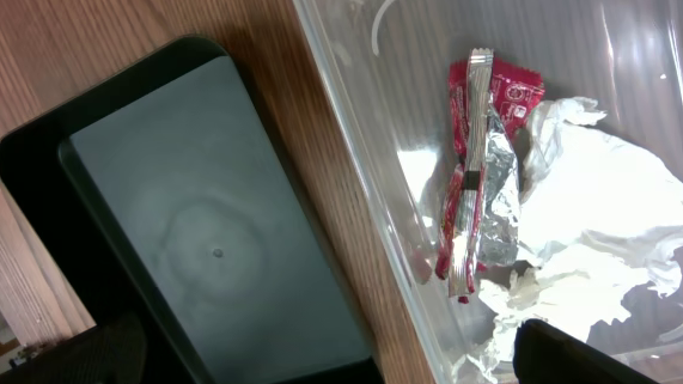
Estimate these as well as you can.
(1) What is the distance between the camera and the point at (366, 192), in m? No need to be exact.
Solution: The camera is 0.26m from the point at (366, 192).
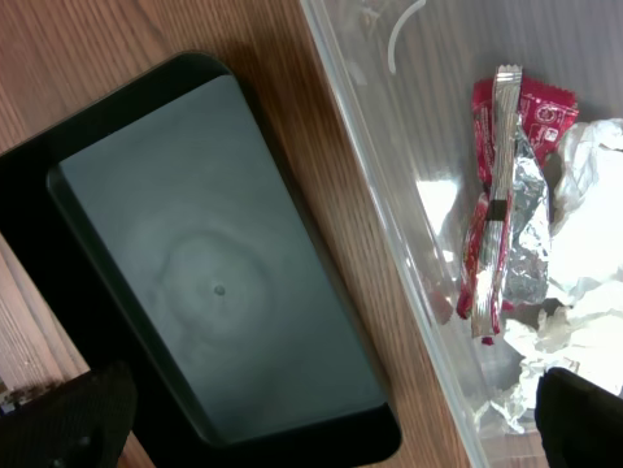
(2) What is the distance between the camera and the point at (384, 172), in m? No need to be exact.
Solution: The camera is 0.25m from the point at (384, 172).
